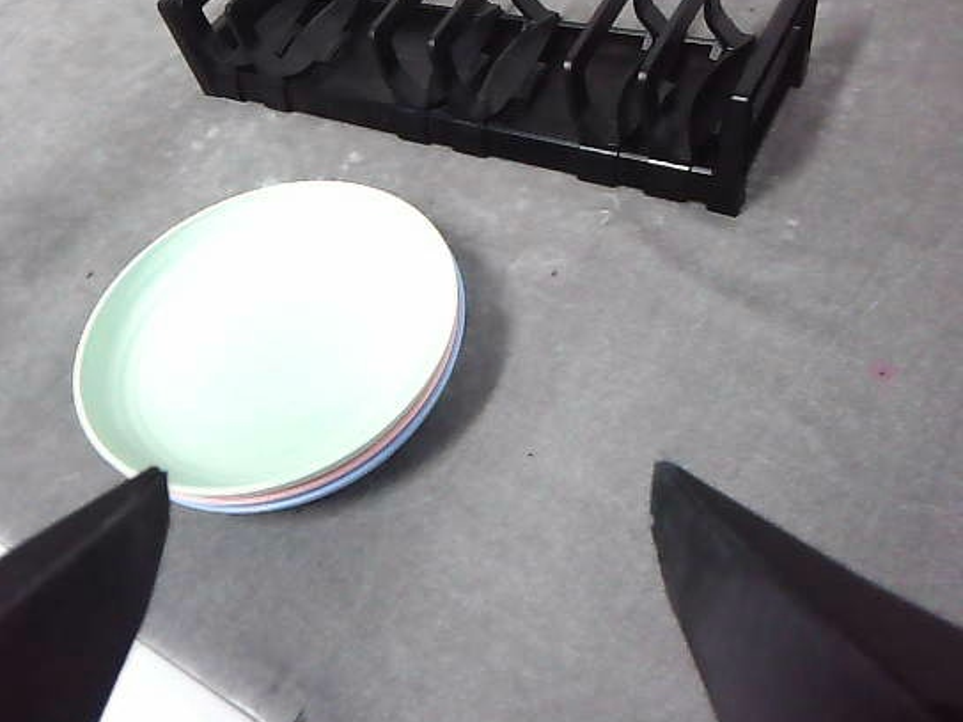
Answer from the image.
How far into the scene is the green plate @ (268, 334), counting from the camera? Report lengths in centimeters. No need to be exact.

45

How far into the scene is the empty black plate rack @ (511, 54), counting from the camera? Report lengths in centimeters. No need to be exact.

51

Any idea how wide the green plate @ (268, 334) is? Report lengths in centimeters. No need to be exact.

20

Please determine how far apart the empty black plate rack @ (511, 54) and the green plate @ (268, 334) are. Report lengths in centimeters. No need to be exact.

24

